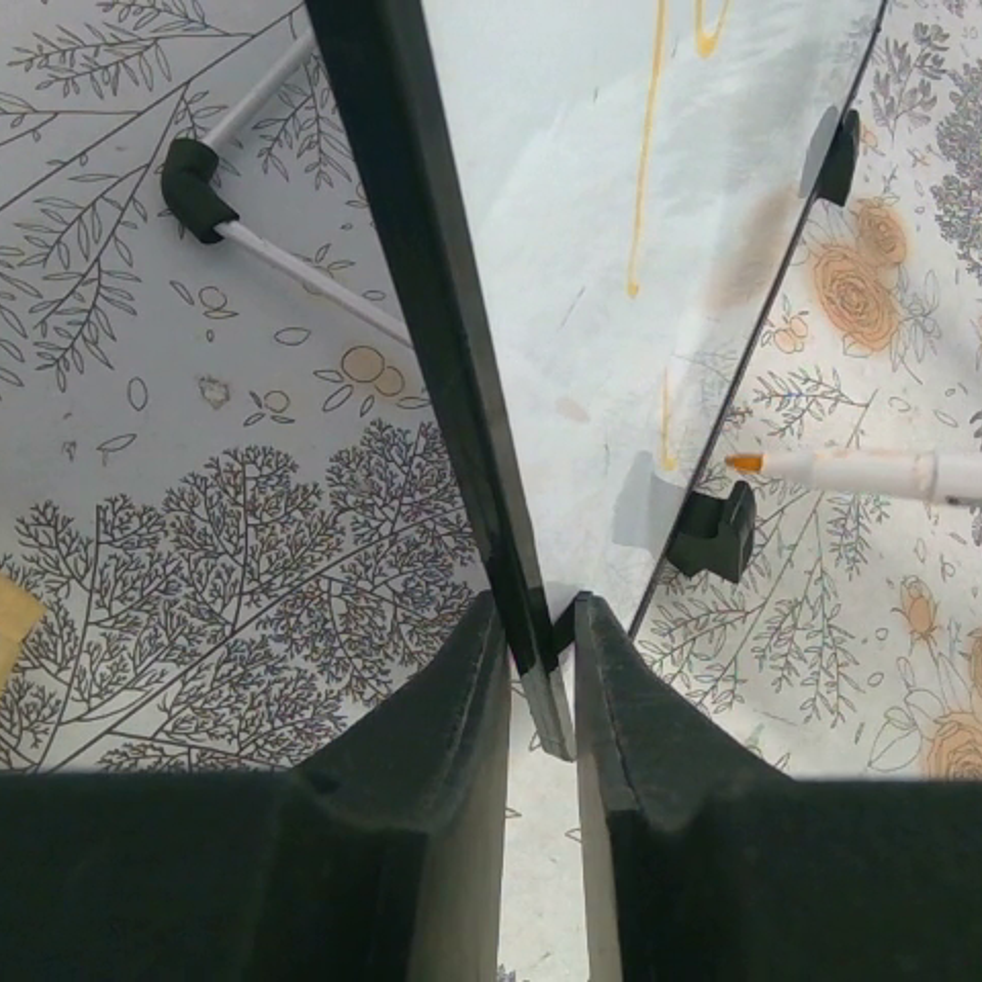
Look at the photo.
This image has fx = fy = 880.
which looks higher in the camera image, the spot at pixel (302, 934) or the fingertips In the camera image, the fingertips appear higher than the spot at pixel (302, 934).
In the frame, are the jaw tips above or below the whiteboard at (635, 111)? In the frame, the jaw tips are below the whiteboard at (635, 111).
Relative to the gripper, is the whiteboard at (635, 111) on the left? No.
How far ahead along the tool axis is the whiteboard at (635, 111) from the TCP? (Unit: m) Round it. 0.01 m from the fingertips.
